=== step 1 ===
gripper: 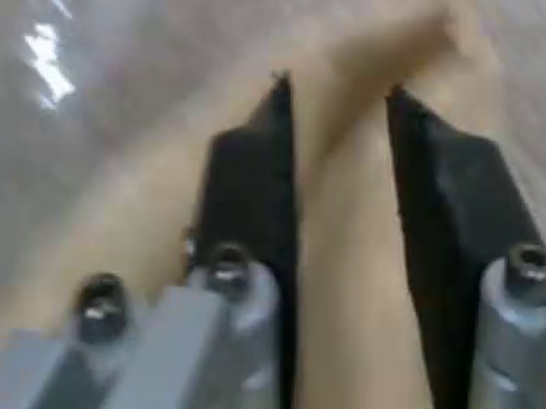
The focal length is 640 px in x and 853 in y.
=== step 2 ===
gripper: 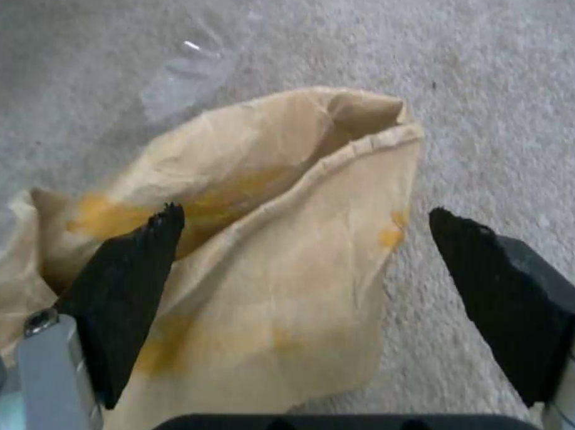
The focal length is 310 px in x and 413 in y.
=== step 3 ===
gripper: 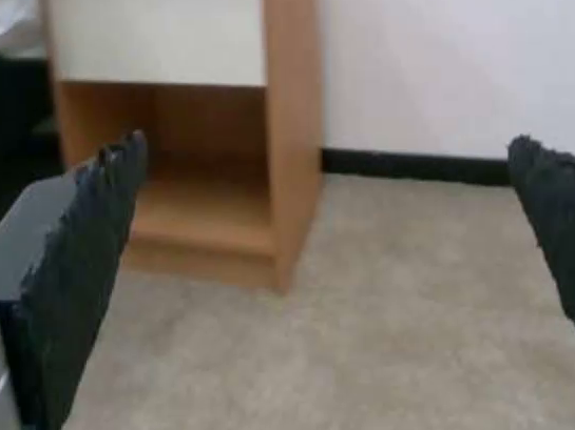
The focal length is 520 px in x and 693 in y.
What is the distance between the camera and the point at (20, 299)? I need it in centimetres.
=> 7.9 centimetres
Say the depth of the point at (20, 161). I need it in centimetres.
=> 134.0 centimetres
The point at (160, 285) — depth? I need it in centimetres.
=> 91.6 centimetres
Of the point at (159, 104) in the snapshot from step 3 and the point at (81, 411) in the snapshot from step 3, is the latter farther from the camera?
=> nope
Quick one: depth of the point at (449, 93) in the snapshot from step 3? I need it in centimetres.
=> 107.3 centimetres
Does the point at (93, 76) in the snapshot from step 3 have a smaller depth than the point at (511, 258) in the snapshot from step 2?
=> nope
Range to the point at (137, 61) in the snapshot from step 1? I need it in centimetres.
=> 25.1 centimetres
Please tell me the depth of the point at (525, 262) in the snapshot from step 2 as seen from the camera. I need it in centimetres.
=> 8.6 centimetres
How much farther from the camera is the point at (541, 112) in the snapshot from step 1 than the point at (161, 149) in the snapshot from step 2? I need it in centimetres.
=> 9.0 centimetres
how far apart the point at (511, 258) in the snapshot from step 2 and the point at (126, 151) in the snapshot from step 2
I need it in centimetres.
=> 20.9 centimetres
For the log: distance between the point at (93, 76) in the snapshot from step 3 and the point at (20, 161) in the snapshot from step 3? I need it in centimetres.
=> 64.3 centimetres
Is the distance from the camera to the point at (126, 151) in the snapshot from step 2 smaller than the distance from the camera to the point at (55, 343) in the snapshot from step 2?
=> nope
